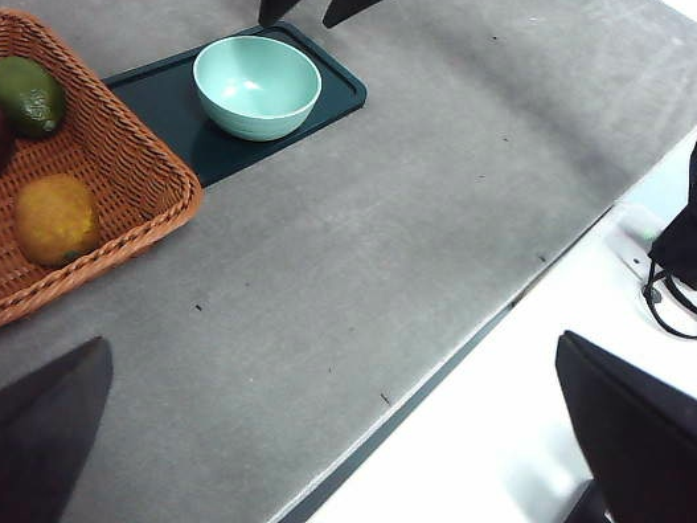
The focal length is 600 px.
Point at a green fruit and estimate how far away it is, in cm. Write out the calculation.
Location: (27, 97)
Opposite edges: (3, 113), (50, 74)
Span in the image = sqrt((50 - 3)^2 + (113 - 74)^2) = 61 px
Actual span: about 4.9 cm
Distance = focal length * actual span / span in the image = 600 * 4.9 / 61 = 48.2 cm
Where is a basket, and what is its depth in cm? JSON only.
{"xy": [156, 174], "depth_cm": 47.7}
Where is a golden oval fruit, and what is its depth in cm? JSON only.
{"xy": [56, 221], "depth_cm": 42.6}
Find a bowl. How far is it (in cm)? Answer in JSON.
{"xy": [257, 86], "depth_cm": 63.0}
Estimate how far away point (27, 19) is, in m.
0.543
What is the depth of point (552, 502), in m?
0.429
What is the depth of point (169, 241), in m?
0.499
